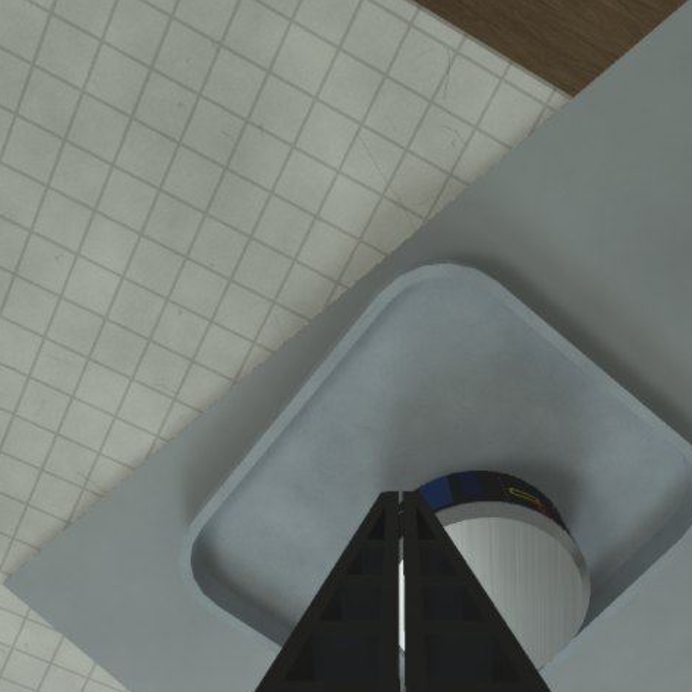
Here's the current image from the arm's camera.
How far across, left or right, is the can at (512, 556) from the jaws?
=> right: 4.4cm
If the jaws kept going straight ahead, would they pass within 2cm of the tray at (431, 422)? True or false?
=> false
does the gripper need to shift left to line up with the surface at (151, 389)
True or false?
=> true
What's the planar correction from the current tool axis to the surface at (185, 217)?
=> left: 8.4cm, up: 4.8cm
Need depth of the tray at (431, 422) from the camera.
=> about 25.2cm
